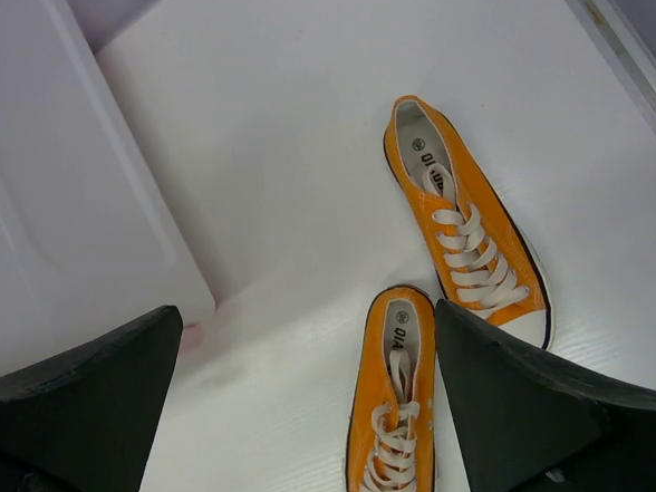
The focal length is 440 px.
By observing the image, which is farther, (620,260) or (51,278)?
(620,260)

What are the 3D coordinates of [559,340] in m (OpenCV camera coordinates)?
(0.207, 0.085, 0.393)

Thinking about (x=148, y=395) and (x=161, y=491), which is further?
(x=161, y=491)

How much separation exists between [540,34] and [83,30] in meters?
0.491

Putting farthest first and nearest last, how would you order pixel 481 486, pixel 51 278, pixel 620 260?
pixel 620 260 > pixel 51 278 > pixel 481 486

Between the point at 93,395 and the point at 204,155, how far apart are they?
431mm

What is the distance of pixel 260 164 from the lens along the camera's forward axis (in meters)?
0.474

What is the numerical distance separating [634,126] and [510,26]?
144mm

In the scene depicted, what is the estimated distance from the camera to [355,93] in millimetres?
453

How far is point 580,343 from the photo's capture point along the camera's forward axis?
1.274 feet

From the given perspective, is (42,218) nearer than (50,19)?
Yes

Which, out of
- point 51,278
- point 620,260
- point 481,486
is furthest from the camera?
point 620,260

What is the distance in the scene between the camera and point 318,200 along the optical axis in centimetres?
45.6

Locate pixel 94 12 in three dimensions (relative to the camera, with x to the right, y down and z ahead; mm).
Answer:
(-263, -262, 492)

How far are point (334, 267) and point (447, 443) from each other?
0.200m

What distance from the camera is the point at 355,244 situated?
0.443 m

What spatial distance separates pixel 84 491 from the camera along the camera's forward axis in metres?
0.087

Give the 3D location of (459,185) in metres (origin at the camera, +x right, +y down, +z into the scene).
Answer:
(0.107, -0.049, 0.364)

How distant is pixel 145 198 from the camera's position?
42.0 cm

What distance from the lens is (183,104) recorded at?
0.503 m

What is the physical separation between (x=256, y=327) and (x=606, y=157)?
0.370 meters

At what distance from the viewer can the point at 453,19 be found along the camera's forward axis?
433 millimetres

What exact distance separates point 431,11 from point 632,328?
34.8 centimetres
